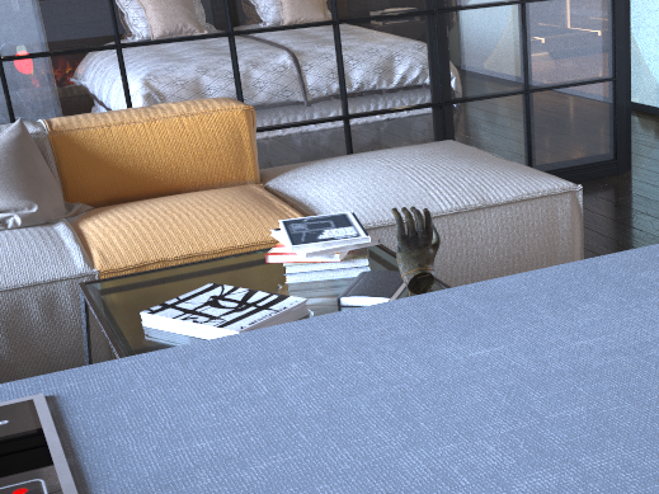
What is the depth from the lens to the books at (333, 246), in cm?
283.3
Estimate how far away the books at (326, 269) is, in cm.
285.9
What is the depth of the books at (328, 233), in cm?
282.7
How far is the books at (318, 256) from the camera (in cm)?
284.1
